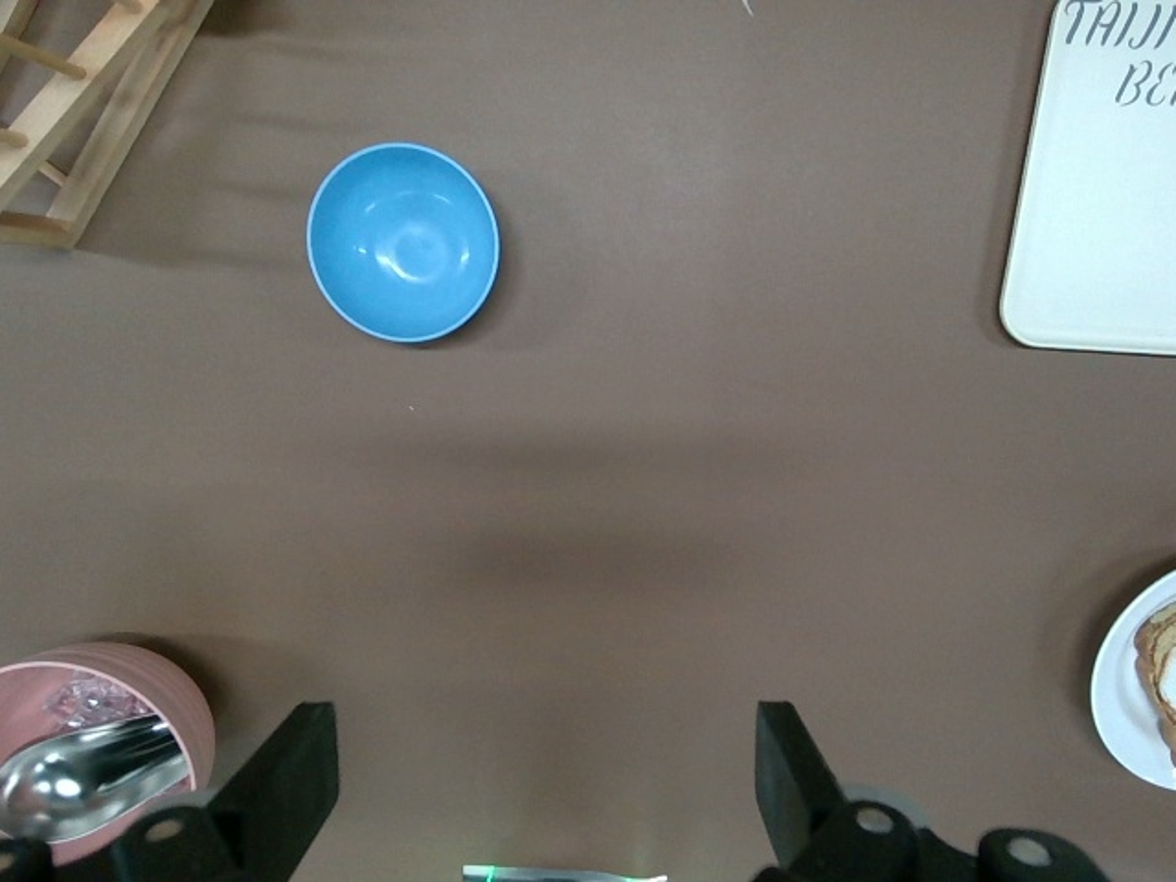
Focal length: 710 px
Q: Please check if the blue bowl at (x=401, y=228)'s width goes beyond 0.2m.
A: No.
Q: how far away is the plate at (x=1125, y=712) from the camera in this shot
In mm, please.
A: 608
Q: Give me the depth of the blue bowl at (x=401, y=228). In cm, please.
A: 52.5
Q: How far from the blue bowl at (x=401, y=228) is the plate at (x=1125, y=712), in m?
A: 0.721
